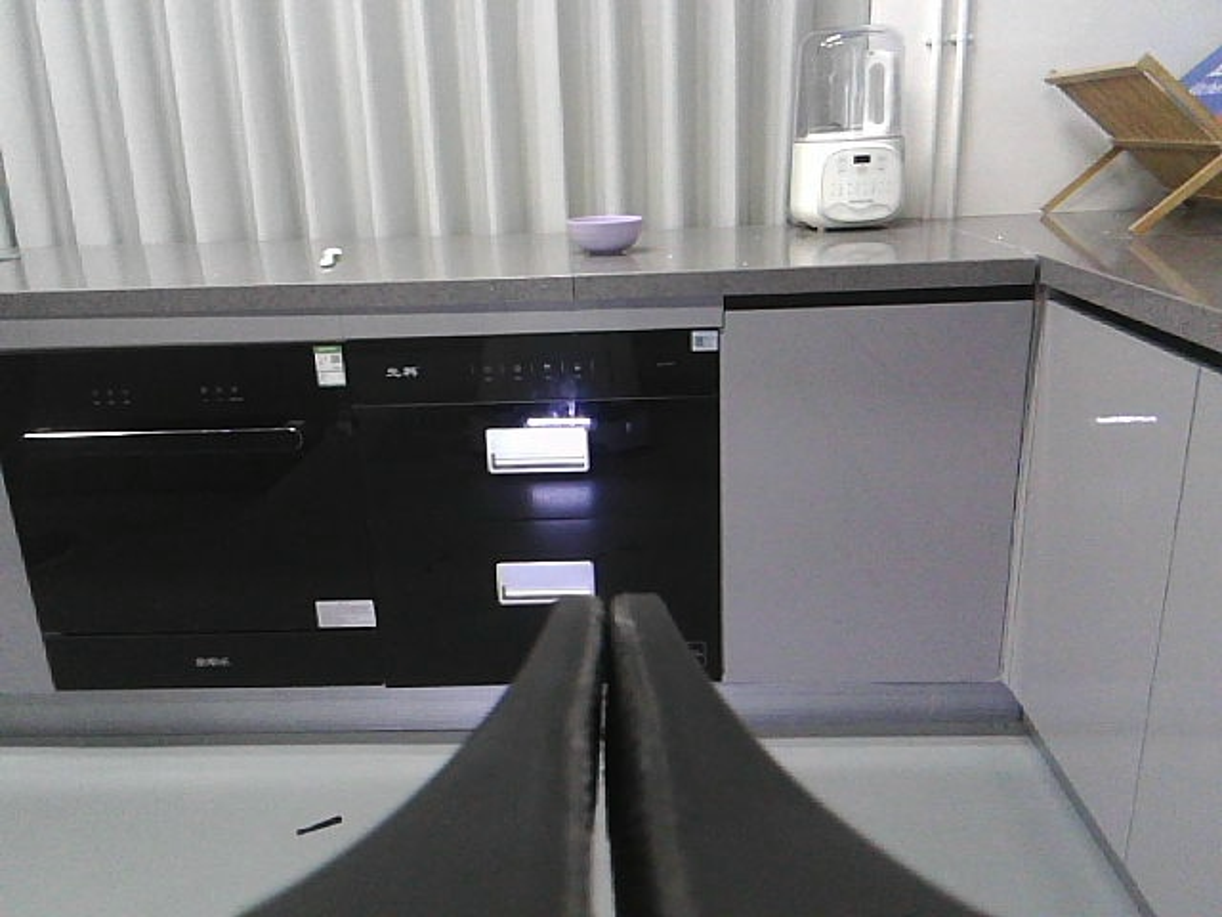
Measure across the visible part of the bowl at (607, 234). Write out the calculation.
Physical size: about 11.6 cm
Opposite edges: (569, 234), (638, 234)
Size in the image = 638 - 569 = 69 px
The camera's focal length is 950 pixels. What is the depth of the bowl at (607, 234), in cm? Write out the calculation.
Depth = focal length * physical size / size in the image = 950 * 11.6 / 69 = 159.7 cm
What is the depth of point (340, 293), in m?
1.436
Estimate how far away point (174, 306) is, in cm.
145.7
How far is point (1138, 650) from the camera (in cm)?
112.9
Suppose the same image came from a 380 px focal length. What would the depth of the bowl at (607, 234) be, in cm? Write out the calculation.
Depth = focal length * physical size / size in the image = 380 * 11.6 / 69 = 63.9 cm
